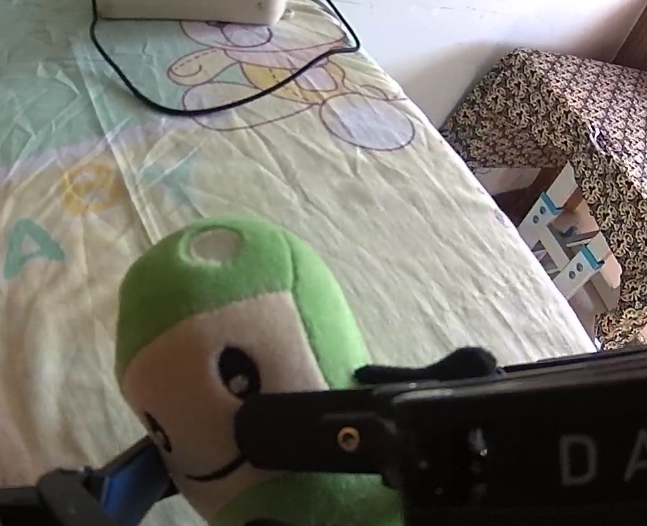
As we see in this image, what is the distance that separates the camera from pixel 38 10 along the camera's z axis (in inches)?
14.69

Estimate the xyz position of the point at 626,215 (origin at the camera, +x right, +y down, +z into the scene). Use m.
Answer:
(0.449, -0.082, 0.648)

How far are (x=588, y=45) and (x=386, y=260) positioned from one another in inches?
38.63

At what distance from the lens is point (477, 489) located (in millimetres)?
62

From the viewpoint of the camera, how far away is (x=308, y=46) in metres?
0.39

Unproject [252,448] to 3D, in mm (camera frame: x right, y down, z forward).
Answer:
(-16, 40, 103)

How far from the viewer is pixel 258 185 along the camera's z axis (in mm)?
284

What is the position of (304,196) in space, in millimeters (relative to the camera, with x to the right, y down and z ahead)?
(-11, -38, 286)

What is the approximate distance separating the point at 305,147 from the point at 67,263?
0.522 ft

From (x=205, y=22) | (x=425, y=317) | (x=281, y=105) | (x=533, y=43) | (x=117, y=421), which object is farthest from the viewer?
(x=533, y=43)

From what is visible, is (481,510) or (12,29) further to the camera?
(12,29)

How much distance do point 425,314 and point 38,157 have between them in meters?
0.25

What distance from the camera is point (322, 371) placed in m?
0.11

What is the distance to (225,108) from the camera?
0.32 meters

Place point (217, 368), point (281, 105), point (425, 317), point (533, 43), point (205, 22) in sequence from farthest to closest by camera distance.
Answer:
point (533, 43)
point (205, 22)
point (281, 105)
point (425, 317)
point (217, 368)

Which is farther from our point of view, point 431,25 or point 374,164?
point 431,25

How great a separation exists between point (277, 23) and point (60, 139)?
8.52 inches

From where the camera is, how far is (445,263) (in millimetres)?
278

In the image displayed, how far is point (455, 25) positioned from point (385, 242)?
24.59 inches

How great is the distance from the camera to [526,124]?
0.80m

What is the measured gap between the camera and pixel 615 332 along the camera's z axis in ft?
2.14

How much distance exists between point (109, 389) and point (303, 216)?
0.14m

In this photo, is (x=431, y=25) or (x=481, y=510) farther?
(x=431, y=25)
